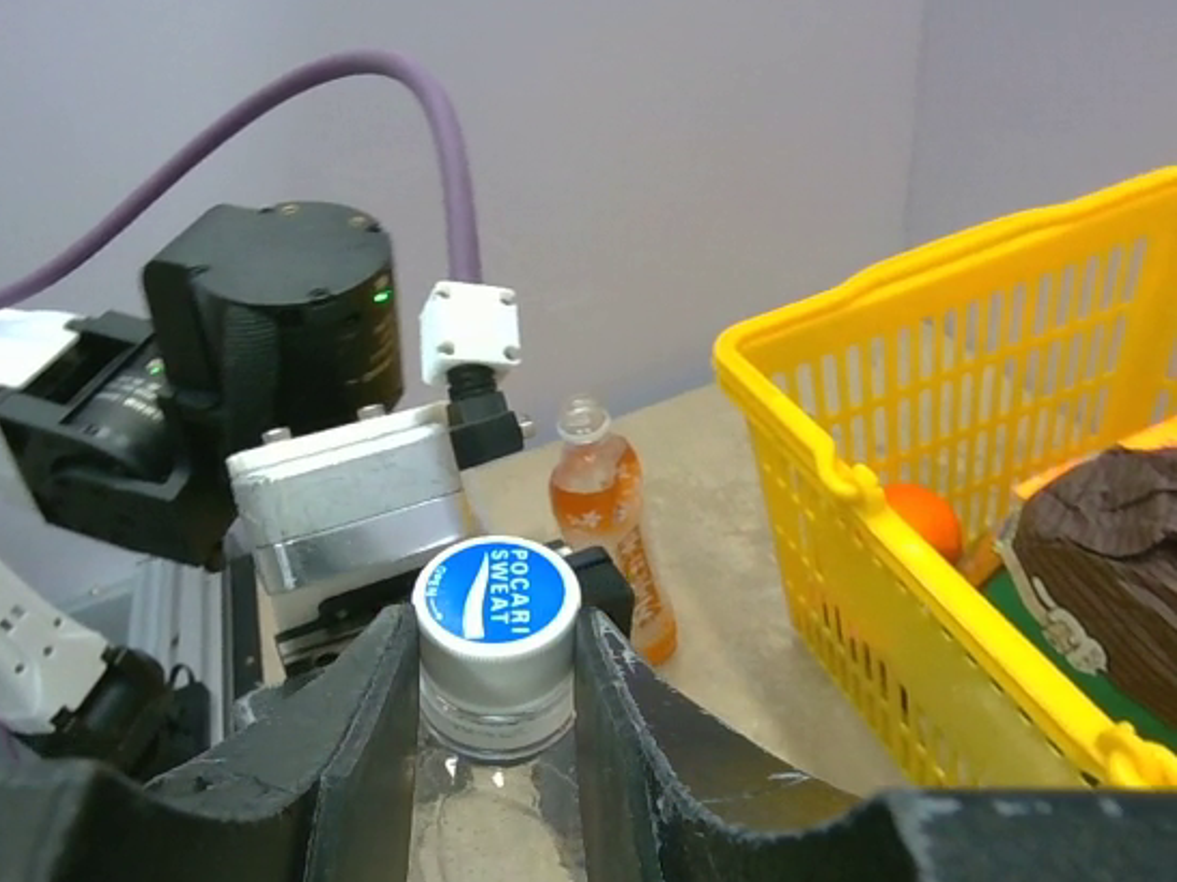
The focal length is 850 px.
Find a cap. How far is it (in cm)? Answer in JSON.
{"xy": [495, 601], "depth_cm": 13.9}
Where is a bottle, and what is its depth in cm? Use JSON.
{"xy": [597, 478], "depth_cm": 50.3}
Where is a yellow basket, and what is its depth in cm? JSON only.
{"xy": [1001, 349], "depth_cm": 51.6}
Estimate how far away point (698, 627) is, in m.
0.63
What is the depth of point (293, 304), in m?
0.21
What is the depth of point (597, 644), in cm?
12.1
